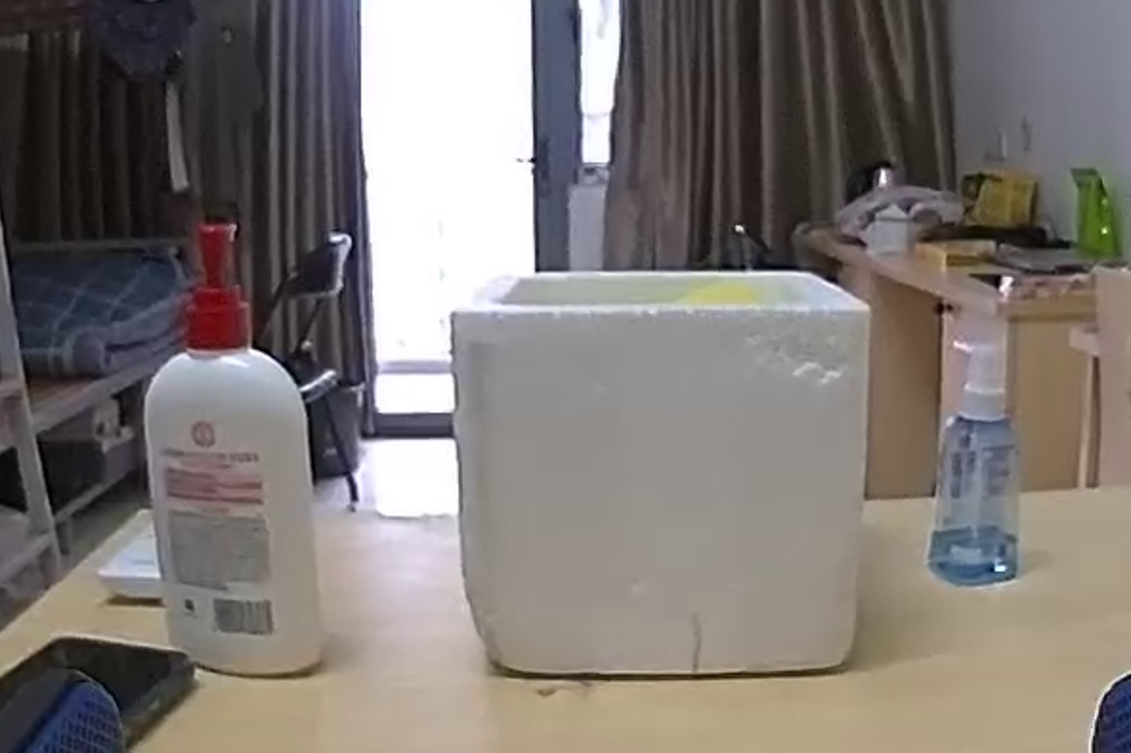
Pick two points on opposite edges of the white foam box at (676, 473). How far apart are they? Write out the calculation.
True size ~ 16.7 cm
Endpoints: (460, 476), (861, 472)
Apparent size = sqrt((861 - 460)**2 + (476 - 472)**2) = 401 px
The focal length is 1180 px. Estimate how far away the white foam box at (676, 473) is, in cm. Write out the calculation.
Distance from the camera = focal length * true size / apparent size = 1180 * 16.7 / 401 = 49.1 cm
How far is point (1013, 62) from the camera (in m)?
3.221
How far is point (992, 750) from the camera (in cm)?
41.7
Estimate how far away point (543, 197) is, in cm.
406.7
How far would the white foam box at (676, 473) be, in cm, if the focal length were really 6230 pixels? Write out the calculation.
Distance from the camera = focal length * true size / apparent size = 6230 * 16.7 / 401 = 259.5 cm
